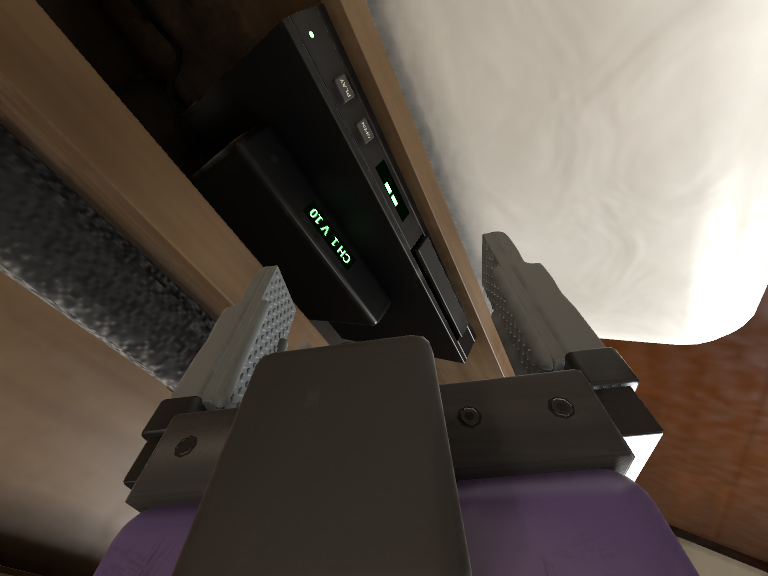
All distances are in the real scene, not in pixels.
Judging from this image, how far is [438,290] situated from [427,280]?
0.030 m

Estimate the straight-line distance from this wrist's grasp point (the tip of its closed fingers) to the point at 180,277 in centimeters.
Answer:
13.5

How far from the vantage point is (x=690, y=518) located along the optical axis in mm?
1454

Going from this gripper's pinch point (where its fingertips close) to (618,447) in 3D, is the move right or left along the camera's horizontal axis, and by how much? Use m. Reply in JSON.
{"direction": "right", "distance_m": 0.041}

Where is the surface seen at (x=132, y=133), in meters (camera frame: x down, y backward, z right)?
(-0.072, -0.152, -0.117)

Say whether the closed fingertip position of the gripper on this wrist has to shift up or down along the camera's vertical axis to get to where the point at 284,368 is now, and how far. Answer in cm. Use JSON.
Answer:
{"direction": "down", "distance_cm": 2.0}

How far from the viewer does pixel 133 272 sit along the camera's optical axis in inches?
7.61

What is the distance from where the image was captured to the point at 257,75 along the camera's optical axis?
10.57 inches

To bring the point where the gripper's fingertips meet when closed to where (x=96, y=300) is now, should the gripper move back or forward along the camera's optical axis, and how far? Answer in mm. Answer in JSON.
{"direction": "forward", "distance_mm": 23}

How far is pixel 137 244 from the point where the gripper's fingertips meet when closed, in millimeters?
157

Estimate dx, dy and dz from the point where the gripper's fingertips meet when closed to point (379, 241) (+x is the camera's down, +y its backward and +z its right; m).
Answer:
(-0.042, -0.184, -0.004)

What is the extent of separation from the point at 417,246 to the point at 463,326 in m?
0.136

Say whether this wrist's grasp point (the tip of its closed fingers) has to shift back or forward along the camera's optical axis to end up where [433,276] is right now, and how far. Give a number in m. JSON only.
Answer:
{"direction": "forward", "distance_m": 0.204}

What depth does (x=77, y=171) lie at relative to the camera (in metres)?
0.158

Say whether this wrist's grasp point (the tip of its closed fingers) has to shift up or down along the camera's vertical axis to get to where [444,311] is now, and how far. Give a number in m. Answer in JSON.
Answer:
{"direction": "down", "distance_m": 0.037}

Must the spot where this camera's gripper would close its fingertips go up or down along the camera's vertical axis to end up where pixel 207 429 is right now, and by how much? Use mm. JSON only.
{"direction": "down", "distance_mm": 39}

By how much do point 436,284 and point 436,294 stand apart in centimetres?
4.4

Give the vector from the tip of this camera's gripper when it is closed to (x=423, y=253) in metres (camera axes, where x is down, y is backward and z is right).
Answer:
(-0.030, -0.188, 0.043)

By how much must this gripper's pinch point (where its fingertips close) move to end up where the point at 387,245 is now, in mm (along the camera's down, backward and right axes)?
(-38, -182, 5)

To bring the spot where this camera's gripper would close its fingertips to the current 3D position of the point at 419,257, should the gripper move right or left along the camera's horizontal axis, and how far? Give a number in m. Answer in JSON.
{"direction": "right", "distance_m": 0.039}
